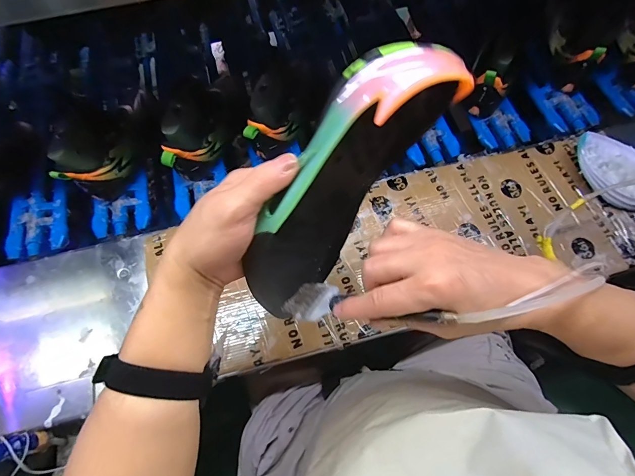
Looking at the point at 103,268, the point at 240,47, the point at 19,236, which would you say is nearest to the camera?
the point at 103,268

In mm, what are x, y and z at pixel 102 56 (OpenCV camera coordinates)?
(-446, -379, 719)

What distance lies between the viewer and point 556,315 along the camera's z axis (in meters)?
0.253

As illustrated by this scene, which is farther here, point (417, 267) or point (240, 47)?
point (240, 47)

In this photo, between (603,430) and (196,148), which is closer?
(603,430)

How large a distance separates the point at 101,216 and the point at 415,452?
0.583m

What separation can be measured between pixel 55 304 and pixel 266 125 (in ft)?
1.345

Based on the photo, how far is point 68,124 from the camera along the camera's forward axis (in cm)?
51.2

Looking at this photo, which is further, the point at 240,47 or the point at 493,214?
the point at 240,47

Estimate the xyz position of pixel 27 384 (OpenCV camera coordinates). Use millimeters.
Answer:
(-384, 195, 459)

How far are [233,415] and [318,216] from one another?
471mm

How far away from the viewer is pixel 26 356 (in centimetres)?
47.3

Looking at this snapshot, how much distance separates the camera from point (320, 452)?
340 mm

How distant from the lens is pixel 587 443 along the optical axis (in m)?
0.234

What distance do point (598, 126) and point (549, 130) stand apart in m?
0.088

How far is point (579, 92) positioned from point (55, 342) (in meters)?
1.007

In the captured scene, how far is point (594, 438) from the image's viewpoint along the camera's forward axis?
0.239m

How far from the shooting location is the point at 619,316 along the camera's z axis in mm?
255

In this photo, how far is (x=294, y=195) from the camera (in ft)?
0.834

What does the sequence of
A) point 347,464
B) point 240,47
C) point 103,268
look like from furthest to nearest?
point 240,47 → point 103,268 → point 347,464

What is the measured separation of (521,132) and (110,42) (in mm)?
841

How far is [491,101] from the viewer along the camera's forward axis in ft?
2.078

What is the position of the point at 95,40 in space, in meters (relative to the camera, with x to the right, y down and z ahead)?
(-0.455, -0.406, 0.710)
